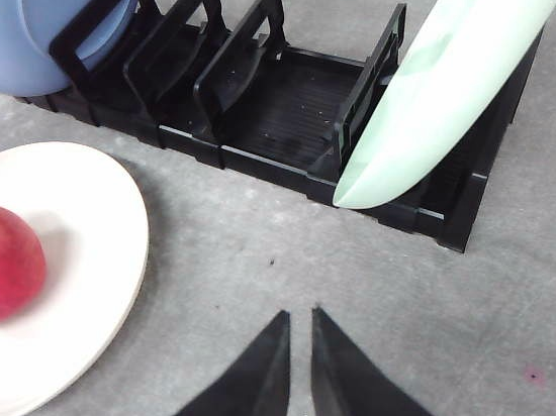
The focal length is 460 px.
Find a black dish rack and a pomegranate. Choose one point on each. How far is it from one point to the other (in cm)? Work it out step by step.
Black dish rack: pixel (269, 110), depth ~ 35.2 cm
Pomegranate: pixel (6, 263), depth ~ 26.4 cm
Offset in the image plane ~ 18.1 cm
Depth offset = 35.2 - 26.4 = 8.8 cm
Total distance = sqrt(offset in the image plane**2 + depth offset**2) = sqrt(18.1**2 + 8.8**2) = 20.1 cm
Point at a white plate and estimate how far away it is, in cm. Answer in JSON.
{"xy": [79, 199], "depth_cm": 34.3}
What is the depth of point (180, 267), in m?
0.304
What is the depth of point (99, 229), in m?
0.331
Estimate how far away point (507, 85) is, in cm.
23.5
